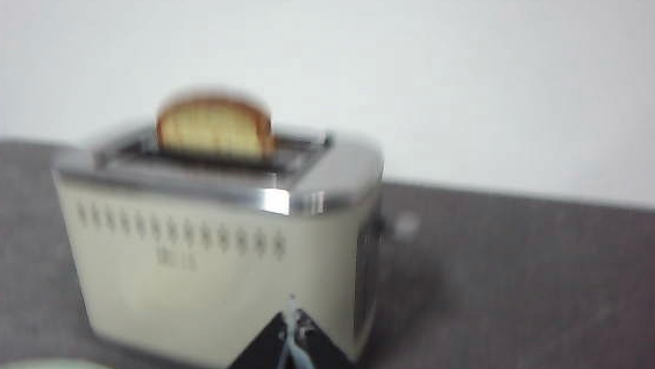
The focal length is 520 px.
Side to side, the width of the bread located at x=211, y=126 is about 1.7 inches.
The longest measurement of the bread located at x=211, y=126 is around 3.4 inches.
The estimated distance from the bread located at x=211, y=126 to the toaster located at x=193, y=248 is 3.7 inches.
